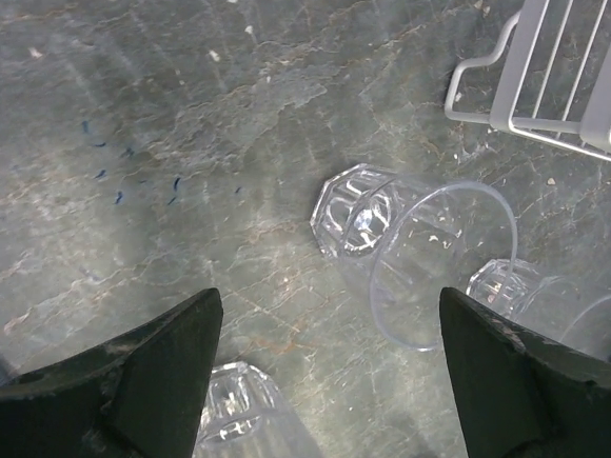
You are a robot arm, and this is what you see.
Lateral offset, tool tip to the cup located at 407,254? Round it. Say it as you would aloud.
five centimetres right

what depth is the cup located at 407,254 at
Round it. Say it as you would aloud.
twenty-nine centimetres

